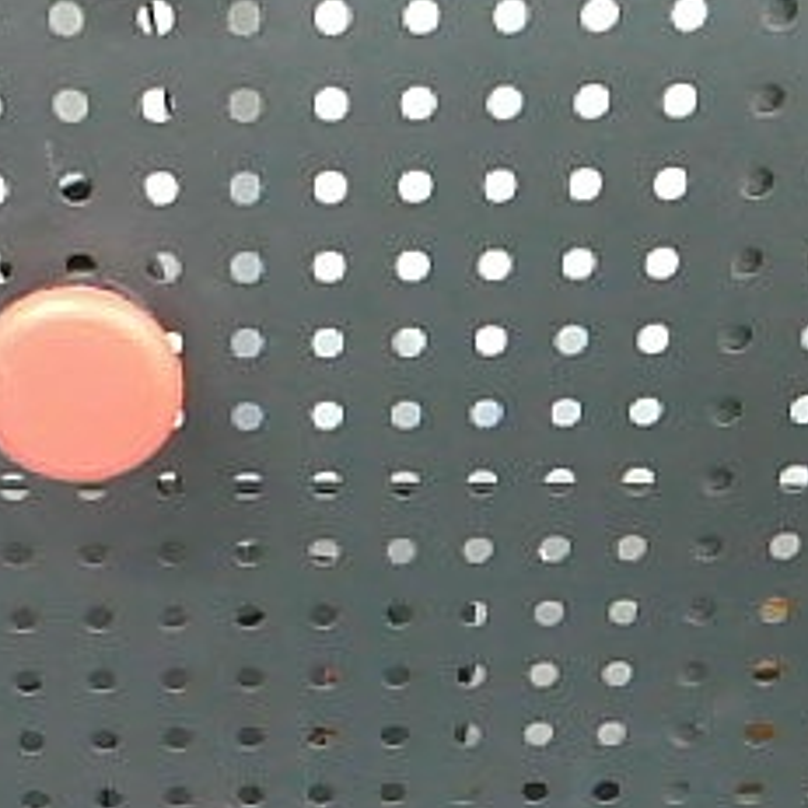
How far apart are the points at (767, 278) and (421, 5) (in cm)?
8.6
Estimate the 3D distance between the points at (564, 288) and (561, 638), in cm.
8.0
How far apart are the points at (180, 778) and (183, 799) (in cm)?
0.6
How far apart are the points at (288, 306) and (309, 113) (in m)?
0.037
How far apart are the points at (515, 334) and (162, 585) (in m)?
0.090
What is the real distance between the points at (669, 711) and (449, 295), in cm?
11.0
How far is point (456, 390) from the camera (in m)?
0.339
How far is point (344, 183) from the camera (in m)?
0.321
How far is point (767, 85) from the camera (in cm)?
31.4
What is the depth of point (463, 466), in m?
0.346
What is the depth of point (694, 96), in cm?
31.3
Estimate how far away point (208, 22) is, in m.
0.306
